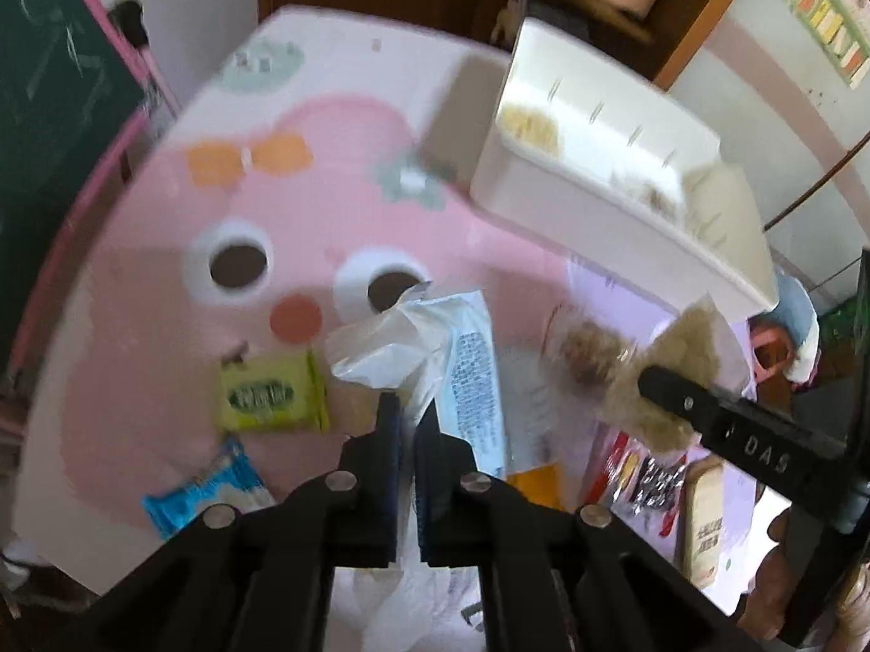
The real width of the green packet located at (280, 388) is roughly 4.2 cm.
